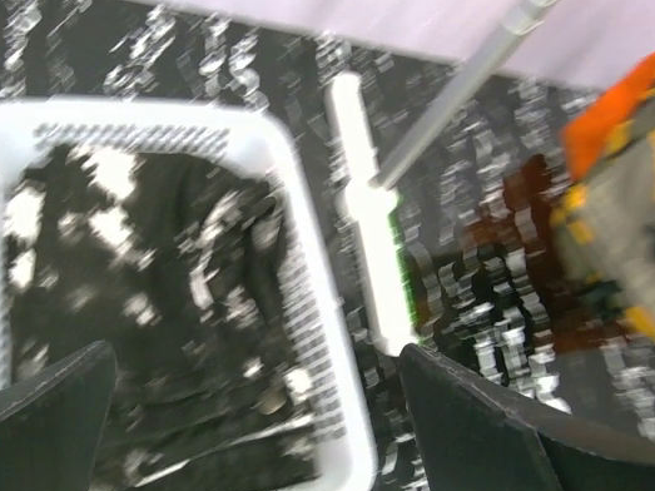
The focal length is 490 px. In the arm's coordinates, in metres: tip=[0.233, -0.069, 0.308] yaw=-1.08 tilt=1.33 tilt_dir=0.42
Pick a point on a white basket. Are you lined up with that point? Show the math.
White basket: at (8, 137)
Going straight down, the gripper lands at: (172, 452)
Offset right in the image ~ -0.154 m
Offset up in the image ~ 0.229 m
Image right, in the arm's axes = (cos(yaw), sin(yaw)) = (cos(-1.08), sin(-1.08)) = (0.471, -0.882)
Image up, in the arm's axes = (-sin(yaw), cos(yaw)) = (0.882, 0.471)
Move = offset right * image right + offset up * image up = -0.154 * (0.471, -0.882) + 0.229 * (0.882, 0.471) = (0.129, 0.244) m
New position = tip + move = (0.233, -0.069) + (0.129, 0.244) = (0.362, 0.175) m
Distance to move = sqrt(0.129**2 + 0.244**2) = 0.276 m
Lined up (within 0.02 m)? 0.276 >= 0.02, so no
